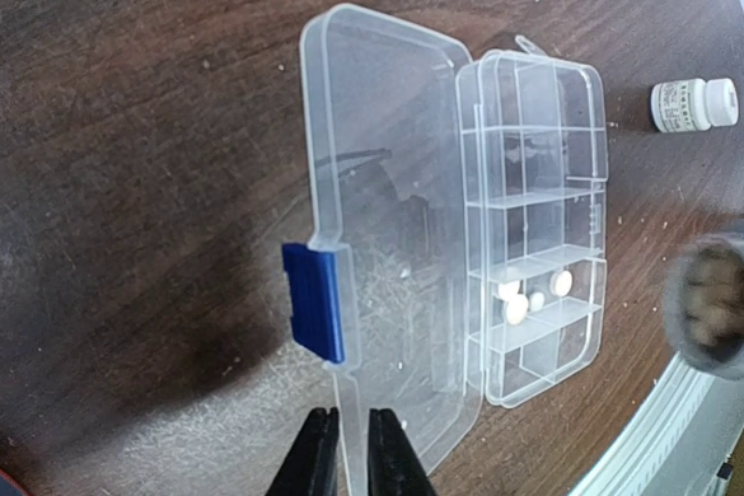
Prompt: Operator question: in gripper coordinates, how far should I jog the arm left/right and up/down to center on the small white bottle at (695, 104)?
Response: right: 0.186 m, up: 0.064 m

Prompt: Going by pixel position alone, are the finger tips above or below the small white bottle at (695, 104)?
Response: below

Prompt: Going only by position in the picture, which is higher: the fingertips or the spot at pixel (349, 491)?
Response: the fingertips

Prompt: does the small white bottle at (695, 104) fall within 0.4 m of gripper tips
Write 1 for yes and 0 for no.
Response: 1

